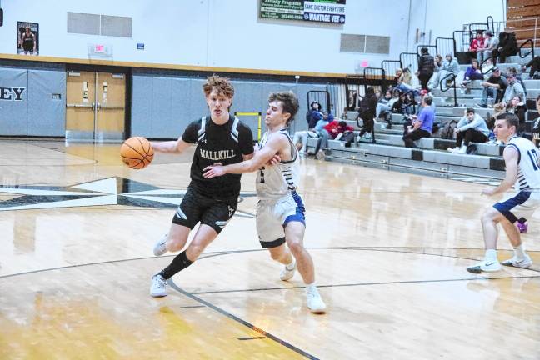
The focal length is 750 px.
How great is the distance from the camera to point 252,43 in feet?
86.4

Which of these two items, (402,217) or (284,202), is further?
(402,217)

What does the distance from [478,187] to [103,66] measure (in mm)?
14285

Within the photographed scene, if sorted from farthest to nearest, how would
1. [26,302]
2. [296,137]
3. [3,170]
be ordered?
[296,137], [3,170], [26,302]

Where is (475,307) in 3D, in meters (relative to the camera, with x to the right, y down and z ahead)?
(1.57, 0.98, 5.71)

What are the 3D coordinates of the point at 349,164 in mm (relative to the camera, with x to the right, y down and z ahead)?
(2022, -392, 19000)

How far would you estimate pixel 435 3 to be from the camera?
91.8ft

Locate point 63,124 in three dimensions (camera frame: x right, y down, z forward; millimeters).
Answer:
(-6744, -1812, 24453)

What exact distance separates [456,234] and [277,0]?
18611 mm

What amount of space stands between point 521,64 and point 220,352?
2009 cm

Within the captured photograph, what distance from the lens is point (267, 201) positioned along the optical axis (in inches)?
223

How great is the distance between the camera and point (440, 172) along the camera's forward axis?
58.0 feet

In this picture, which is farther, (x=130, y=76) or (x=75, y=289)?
(x=130, y=76)

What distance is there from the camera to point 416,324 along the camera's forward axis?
5188mm

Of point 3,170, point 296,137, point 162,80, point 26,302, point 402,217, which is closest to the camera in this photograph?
point 26,302

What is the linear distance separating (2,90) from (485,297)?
2046 cm

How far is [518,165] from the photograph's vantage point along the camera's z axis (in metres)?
7.21

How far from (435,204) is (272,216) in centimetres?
689

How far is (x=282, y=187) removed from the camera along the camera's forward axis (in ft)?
18.6

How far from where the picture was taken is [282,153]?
5.57m

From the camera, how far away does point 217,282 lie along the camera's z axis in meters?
6.21

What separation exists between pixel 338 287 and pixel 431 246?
2418mm

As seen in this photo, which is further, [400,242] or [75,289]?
[400,242]
